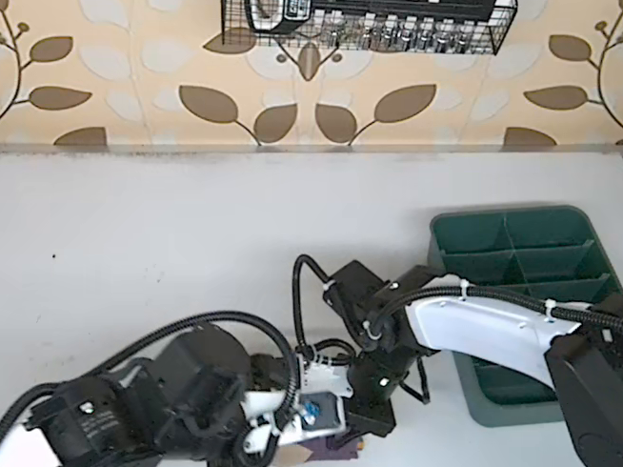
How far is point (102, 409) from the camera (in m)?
0.524
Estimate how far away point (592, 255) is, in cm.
100.5
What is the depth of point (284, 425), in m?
0.583
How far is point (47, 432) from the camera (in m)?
0.504
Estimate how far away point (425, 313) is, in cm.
67.2
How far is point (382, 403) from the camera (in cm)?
82.1
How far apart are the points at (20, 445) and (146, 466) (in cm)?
9.4
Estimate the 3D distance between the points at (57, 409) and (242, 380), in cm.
14.1
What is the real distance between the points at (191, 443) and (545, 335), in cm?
29.8
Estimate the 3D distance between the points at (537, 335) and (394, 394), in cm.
29.5
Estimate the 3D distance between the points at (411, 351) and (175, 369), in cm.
26.5
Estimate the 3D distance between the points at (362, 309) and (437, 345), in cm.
9.5
